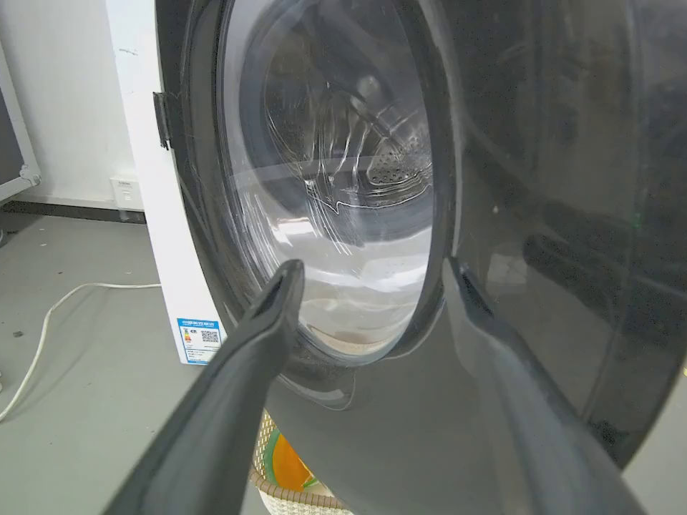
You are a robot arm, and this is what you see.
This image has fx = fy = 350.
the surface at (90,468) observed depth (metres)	0.533
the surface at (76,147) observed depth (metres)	1.076
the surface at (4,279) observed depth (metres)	0.898
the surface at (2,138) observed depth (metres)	0.962
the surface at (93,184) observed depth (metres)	1.129
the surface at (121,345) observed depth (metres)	0.740
